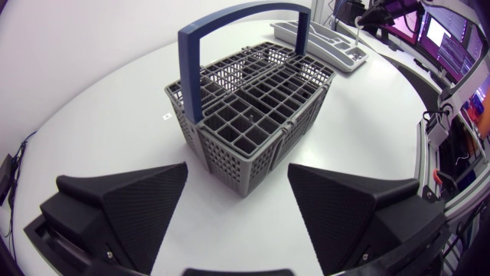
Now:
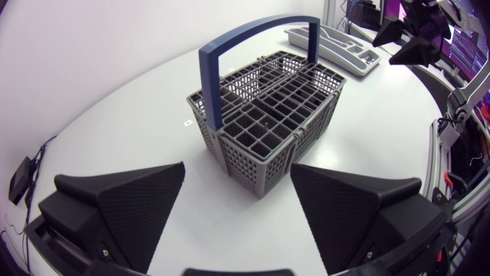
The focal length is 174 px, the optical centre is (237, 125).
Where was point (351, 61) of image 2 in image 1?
[338, 57]
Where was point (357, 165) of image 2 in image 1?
[345, 162]
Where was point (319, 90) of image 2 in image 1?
[308, 82]
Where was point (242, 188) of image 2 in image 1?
[224, 186]
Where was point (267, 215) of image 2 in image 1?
[252, 215]
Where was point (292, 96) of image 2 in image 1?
[279, 87]
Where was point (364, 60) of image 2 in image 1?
[351, 56]
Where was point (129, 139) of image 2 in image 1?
[107, 134]
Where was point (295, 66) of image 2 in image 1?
[282, 57]
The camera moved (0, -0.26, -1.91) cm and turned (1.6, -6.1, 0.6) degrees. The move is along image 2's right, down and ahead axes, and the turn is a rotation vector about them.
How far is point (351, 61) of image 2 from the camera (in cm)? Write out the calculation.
In image 1: (338, 57)
Lens distortion: too large to triangulate
Depth ≈ 49.7 cm
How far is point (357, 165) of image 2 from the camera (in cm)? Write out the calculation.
In image 1: (345, 162)
Lens distortion: too large to triangulate
Depth ≈ 26.1 cm
